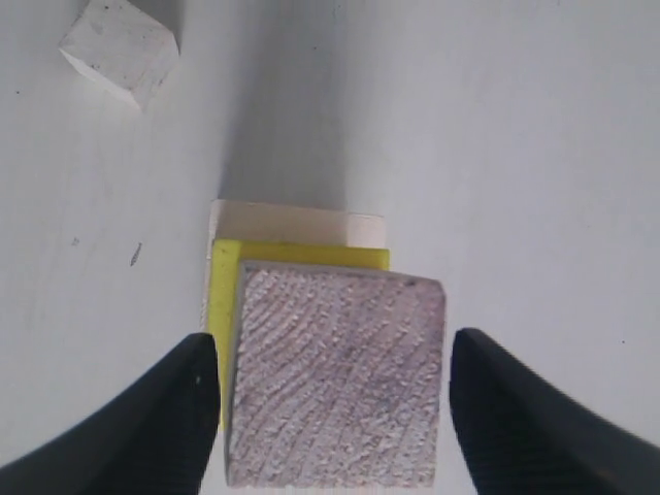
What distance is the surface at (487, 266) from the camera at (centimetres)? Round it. 34 centimetres
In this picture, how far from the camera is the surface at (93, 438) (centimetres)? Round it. 7 centimetres
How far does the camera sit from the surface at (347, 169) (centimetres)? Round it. 32 centimetres
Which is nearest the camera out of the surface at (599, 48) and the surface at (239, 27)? the surface at (239, 27)
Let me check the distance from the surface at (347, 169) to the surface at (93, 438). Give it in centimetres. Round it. 26 centimetres
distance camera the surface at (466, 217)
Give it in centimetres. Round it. 33 centimetres
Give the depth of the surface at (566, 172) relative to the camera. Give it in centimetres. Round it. 35 centimetres
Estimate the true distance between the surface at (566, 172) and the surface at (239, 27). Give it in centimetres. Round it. 24 centimetres
